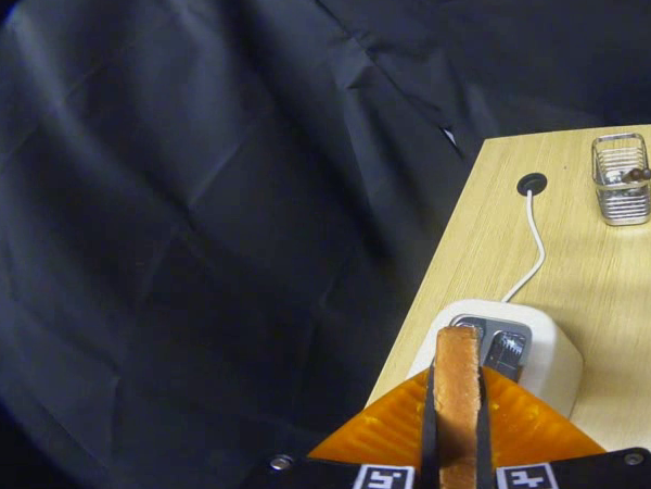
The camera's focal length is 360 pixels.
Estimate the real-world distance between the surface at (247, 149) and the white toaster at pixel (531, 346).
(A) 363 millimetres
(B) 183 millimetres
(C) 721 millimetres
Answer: C
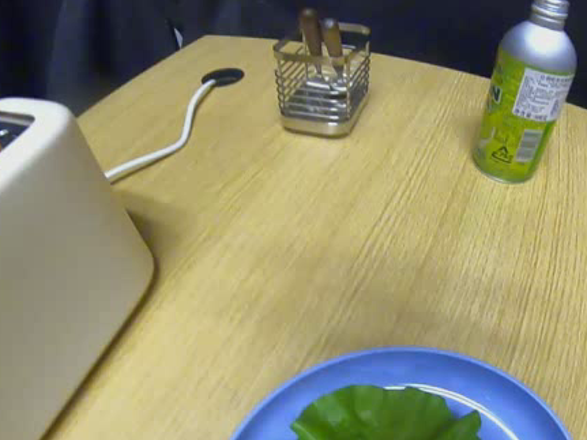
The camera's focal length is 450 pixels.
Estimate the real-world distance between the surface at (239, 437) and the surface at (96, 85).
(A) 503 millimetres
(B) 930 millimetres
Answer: B
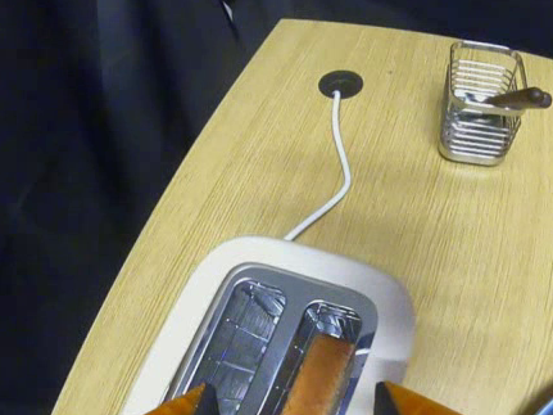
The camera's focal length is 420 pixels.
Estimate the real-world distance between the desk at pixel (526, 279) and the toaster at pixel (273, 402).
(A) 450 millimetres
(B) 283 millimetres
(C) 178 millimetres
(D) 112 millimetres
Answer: B
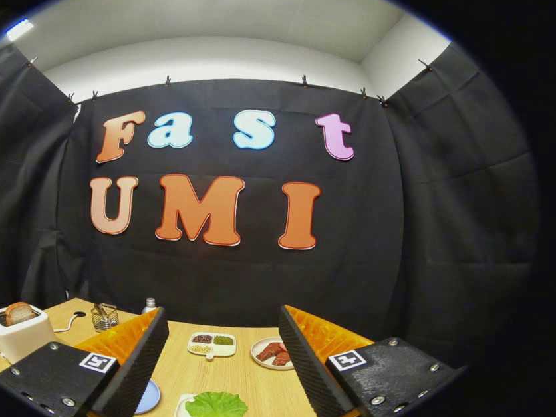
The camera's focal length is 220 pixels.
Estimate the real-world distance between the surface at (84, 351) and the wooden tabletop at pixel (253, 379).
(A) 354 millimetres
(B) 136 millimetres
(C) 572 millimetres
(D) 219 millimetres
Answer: C
